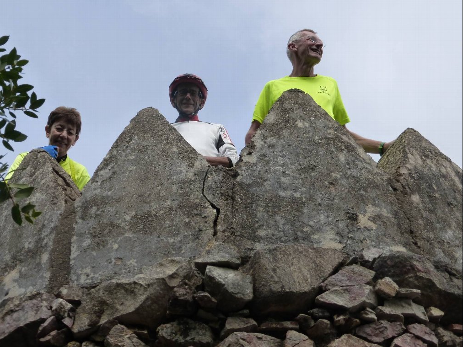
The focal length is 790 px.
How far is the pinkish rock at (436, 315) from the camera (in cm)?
374.2
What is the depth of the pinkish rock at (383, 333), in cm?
354.5
